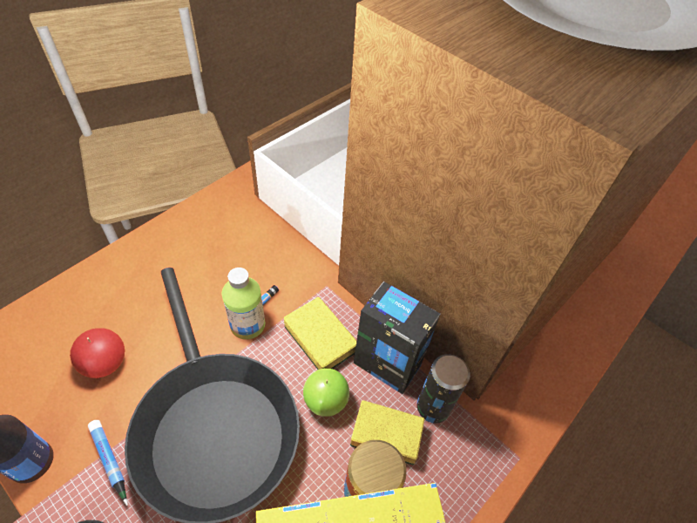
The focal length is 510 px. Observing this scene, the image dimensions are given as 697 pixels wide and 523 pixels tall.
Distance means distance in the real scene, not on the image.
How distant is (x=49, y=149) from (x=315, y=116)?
1.806 m

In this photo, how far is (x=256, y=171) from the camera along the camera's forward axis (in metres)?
0.985

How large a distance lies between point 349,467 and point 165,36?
140.4 cm

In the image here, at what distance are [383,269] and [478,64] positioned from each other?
1.248 ft

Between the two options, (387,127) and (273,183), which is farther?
(273,183)

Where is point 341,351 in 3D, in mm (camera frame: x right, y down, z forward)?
(-12, 145, 822)

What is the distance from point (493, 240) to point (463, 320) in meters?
0.169

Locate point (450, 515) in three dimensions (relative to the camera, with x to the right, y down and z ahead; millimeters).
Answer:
(141, 353, 711)

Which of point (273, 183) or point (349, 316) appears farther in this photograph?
point (273, 183)

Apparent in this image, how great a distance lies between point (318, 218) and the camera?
90.7cm

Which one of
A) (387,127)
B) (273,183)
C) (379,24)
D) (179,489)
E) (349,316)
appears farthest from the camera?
(273,183)

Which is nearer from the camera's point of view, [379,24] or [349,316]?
[379,24]

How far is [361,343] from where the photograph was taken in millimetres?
781

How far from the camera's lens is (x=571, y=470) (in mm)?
1551

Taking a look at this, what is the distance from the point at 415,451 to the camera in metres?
0.733

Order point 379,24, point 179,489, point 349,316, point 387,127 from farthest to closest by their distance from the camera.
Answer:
point 349,316, point 179,489, point 387,127, point 379,24

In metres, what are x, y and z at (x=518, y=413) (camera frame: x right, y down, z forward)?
(0.269, 0.240, 0.808)

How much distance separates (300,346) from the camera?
2.799 ft

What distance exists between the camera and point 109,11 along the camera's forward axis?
1423 mm

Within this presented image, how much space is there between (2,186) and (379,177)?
208.9 cm

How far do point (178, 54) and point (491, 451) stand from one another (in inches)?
56.92

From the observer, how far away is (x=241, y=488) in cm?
71.3

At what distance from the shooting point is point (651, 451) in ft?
5.247
